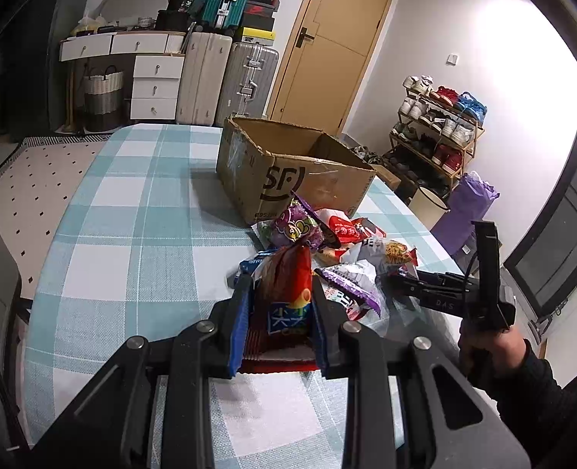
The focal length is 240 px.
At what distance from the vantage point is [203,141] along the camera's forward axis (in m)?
0.532

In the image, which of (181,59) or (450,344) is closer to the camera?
(450,344)

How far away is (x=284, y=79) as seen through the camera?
2.225m

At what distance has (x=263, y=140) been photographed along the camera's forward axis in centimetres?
43.9

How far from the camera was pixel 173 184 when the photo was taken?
1.200ft

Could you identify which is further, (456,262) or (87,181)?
(456,262)

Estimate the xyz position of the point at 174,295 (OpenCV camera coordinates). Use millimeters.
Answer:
(-121, 67, 226)

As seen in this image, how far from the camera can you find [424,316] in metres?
0.307

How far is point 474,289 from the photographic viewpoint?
202 mm

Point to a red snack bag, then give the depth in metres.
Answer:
[287,287], 0.100 metres

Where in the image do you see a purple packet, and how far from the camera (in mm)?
[297,226], 293 mm

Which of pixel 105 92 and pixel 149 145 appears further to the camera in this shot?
pixel 105 92

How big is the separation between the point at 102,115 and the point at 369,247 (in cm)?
213.1

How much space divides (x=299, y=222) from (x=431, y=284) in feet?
0.617

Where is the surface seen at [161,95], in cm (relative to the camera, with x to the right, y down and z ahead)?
(-101.1, -110.2, 144.2)

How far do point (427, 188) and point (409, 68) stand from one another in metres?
1.588

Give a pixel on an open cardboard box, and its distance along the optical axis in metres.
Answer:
(285, 172), 0.303 metres

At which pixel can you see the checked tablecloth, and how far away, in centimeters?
[132,218], 28.0 centimeters

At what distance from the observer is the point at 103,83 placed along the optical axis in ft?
3.605

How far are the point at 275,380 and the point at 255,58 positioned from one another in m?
1.994

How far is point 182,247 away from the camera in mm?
278
